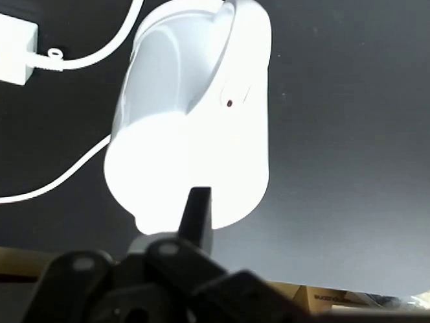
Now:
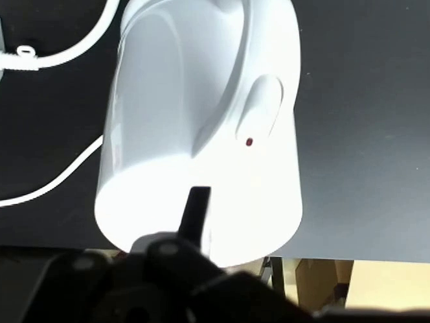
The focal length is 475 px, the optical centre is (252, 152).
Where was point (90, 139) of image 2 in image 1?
[96, 140]
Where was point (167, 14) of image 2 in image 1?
[173, 27]
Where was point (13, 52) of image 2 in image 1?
[45, 54]
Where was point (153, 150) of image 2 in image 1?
[155, 110]
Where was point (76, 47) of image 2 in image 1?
[96, 54]
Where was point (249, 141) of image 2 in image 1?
[229, 103]
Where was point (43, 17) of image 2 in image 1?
[72, 28]
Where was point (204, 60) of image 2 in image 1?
[199, 56]
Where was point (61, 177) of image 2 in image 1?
[63, 177]
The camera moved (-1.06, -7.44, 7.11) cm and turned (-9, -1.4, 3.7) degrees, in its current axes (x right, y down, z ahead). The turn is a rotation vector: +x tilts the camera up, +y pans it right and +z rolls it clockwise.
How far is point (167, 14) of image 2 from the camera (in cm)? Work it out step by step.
Match in image 1: (173, 27)
Lens distortion: small
With the camera's turn undone = (173, 27) rotated by (9, 1.4, -3.7) degrees = (170, -51)
Shift in y = -51 - 14 = -65 px
Pixels from centre = -51 - 152 = -203 px
Depth = (focal length * move down - pixels from centre * move ahead) / shift = (475 * (-7.44) - (-203) * 7.11) / (-65) = (-3534 - (-1443.33)) / (-65) = -2090.67 / (-65) = 32.2 cm
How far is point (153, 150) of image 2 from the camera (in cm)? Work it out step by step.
Match in image 1: (155, 110)
Lens distortion: small
With the camera's turn undone = (155, 110) rotated by (9, 1.4, -3.7) degrees = (160, 40)
Shift in y = 40 - 150 = -110 px
Pixels from centre = 40 - 152 = -112 px
Depth = (focal length * move down - pixels from centre * move ahead) / shift = (475 * (-7.44) - (-112) * 7.11) / (-110) = (-3534 - (-796.32)) / (-110) = -2737.68 / (-110) = 24.9 cm
